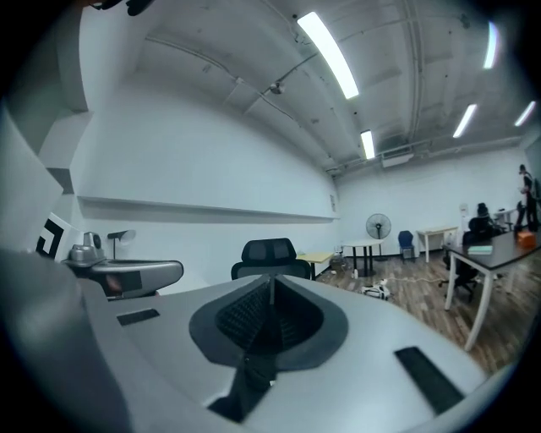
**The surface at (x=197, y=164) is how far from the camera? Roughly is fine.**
~114 cm

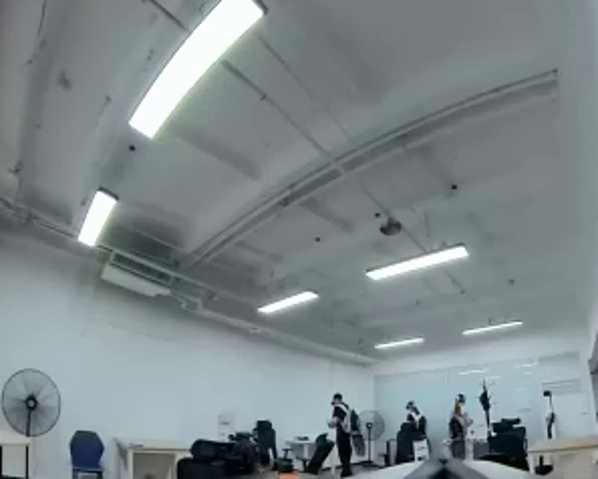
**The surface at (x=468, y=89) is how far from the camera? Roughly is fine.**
~191 cm

